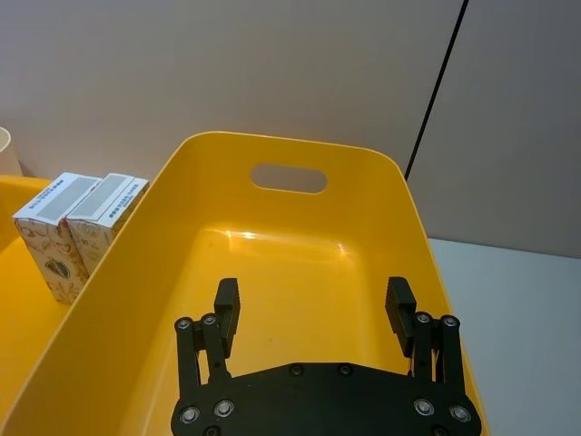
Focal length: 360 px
I'd like the distance from the camera to the deep yellow tub located at (290, 254). Answer: 0.39 m
I'd like the distance from the camera to the spot at (565, 104). Answer: 0.32 m
I'd like the distance from the camera to the spot at (566, 95). Answer: 0.32 m
I'd like the distance from the camera to the spot at (488, 302). Answer: 0.36 m
I'd like the distance from the camera to the spot at (18, 400). Answer: 0.14 m
I'd like the distance from the camera to the spot at (364, 249). Answer: 0.38 m
Please compute the straight-line distance between the spot at (364, 249) and the deep yellow tub located at (290, 254). Answer: 0.08 m
Compute the depth of the spot at (552, 161) in camera coordinates. Answer: 0.36 m
